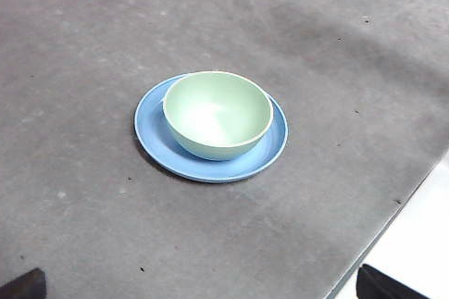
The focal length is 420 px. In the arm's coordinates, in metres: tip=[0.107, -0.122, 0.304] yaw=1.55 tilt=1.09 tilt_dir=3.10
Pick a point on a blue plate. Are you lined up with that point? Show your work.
Blue plate: at (155, 135)
Where the gripper would land if it went straight down: below the picture
Offset right in the picture ≈ -0.055 m
Offset up in the picture ≈ 0.343 m
Picture right, in the arm's axes = (cos(yaw), sin(yaw)) = (cos(1.55), sin(1.55)) = (0.021, 1.000)
Picture up, in the arm's axes = (-sin(yaw), cos(yaw)) = (-1.000, 0.021)
Move = offset right · picture right + offset up · picture up = -0.055 · (0.021, 1.000) + 0.343 · (-1.000, 0.021) = (-0.344, -0.048) m
New position = tip + move = (0.107, -0.122) + (-0.344, -0.048) = (-0.237, -0.170) m
Distance to move = √((-0.344)² + (-0.048)²) = 0.347 m
Lined up (within 0.02 m)? 0.347 ≥ 0.02, so no
